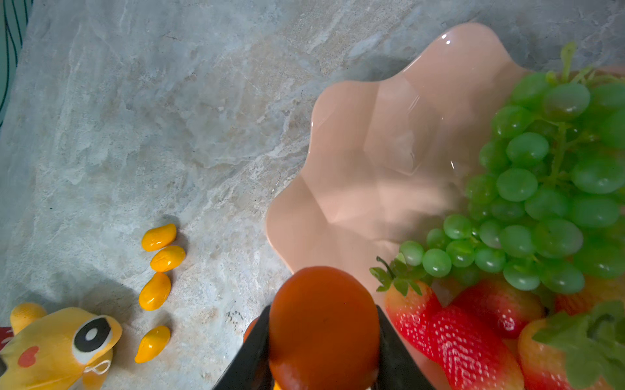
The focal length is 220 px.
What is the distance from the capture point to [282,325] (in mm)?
73

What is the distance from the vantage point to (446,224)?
0.167 metres

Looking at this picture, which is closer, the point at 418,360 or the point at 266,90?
the point at 418,360

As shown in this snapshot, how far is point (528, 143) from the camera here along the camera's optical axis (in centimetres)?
12.8

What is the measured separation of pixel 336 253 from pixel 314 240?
0.076ft

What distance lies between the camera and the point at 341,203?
0.632 ft

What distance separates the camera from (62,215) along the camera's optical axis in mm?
303

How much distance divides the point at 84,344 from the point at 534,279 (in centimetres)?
39.5

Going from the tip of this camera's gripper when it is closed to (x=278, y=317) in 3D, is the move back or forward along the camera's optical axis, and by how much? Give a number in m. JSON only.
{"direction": "back", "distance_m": 0.019}

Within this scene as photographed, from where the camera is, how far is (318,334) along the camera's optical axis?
0.070 meters

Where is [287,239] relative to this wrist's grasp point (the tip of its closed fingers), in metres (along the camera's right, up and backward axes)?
(-0.024, 0.017, -0.074)

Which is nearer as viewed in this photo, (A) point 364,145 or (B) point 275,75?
(A) point 364,145

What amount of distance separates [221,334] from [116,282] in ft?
0.517

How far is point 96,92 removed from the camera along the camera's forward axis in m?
0.304

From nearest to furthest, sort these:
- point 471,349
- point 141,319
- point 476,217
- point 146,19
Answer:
point 471,349
point 476,217
point 141,319
point 146,19

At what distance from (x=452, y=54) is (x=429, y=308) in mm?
161

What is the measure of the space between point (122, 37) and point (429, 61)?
1.296ft

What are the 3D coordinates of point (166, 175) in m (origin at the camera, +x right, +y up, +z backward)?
(-0.189, 0.019, -0.269)

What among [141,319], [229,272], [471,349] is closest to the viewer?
[471,349]

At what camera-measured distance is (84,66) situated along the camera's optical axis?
0.313 metres

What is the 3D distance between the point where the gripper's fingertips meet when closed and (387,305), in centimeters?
9.6

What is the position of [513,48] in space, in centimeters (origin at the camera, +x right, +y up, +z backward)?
(17.0, 12.0, -19.4)

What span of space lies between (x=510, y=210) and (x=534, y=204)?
12mm

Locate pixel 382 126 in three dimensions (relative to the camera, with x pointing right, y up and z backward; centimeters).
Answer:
(5.1, 5.0, -18.1)

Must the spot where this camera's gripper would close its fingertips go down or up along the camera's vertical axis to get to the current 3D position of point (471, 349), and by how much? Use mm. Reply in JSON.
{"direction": "down", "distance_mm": 34}

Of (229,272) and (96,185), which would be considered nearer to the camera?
(229,272)

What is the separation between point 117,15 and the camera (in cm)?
30.5
